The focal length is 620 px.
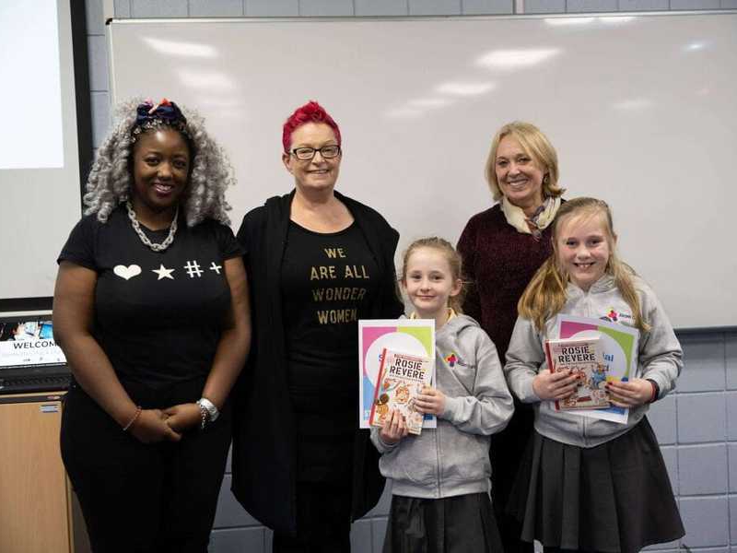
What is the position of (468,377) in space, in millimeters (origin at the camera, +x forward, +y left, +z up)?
(1783, -288, -290)

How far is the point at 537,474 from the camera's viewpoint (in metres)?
1.82

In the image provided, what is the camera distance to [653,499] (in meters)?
1.77

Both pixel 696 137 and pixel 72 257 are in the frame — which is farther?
pixel 696 137

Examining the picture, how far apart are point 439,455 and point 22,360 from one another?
1.77m

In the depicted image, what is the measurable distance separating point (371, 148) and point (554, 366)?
141 cm

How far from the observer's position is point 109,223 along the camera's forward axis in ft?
5.60

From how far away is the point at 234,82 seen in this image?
269cm

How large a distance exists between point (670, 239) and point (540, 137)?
48.6 inches

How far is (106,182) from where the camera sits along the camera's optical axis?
1.71 m

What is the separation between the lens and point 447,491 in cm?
171

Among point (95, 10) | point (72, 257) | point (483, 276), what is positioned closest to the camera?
point (72, 257)

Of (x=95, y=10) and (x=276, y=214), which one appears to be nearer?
(x=276, y=214)

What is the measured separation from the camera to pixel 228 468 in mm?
2818

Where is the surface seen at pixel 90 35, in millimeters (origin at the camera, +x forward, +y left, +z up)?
(2739, 1212, 1052)

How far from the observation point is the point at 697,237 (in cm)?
288

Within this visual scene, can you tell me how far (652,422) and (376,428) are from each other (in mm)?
1824

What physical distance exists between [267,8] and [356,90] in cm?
53

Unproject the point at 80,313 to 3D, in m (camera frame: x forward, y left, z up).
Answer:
(1.64, 0.75, -0.10)

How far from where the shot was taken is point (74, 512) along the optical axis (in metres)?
2.33

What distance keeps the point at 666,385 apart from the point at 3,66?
2.84 m

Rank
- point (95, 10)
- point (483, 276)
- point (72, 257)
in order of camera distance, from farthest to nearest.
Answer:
1. point (95, 10)
2. point (483, 276)
3. point (72, 257)
